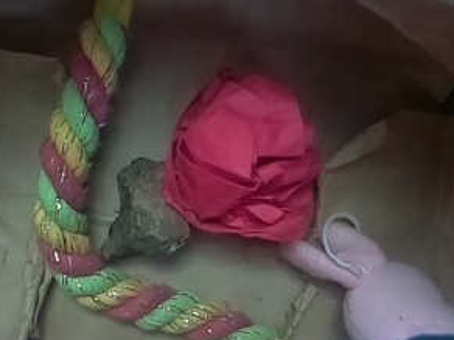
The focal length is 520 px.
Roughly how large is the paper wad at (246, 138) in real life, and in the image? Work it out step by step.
Actual size ≈ 5.1 cm
Opposite edges: (233, 235), (256, 75)
Apparent size = √((256 - 233)² + (235 - 75)²) = 162 px
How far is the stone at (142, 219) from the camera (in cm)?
18.2
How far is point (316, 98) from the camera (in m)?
0.194
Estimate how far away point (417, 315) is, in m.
0.172
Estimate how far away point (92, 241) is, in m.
0.189
